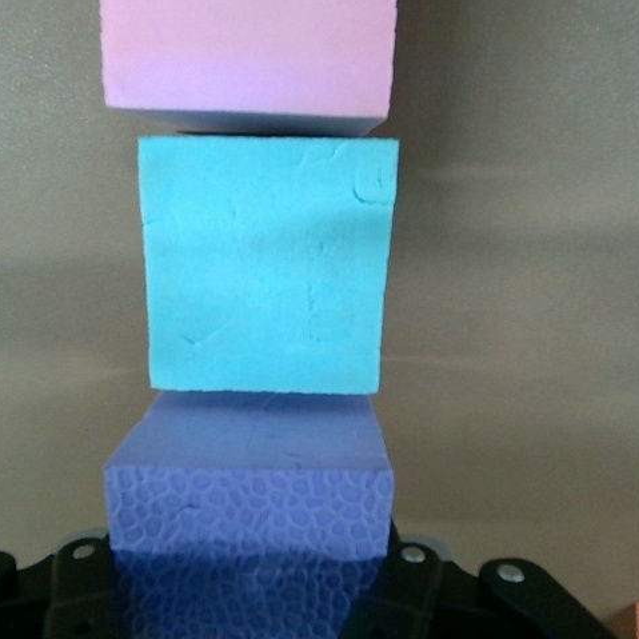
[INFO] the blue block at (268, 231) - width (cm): 6
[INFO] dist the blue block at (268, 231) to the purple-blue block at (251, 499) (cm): 6
